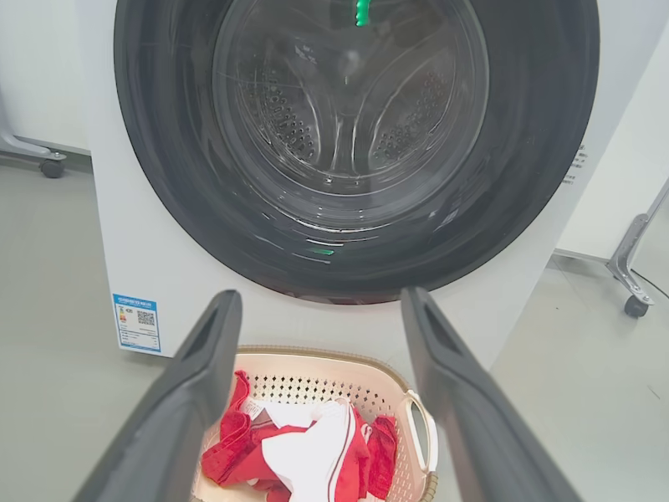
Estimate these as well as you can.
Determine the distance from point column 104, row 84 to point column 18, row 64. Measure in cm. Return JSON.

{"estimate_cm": 77.2}

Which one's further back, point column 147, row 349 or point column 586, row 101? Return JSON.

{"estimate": "point column 147, row 349"}

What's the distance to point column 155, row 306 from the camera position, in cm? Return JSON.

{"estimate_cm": 53.3}

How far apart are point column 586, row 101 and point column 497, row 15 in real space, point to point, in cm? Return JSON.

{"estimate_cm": 9.7}

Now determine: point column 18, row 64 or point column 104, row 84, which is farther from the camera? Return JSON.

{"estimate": "point column 18, row 64"}

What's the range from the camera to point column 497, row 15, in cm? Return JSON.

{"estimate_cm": 31.4}

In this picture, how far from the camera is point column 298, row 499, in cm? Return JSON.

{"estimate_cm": 40.3}

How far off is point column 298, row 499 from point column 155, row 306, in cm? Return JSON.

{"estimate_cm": 29.1}

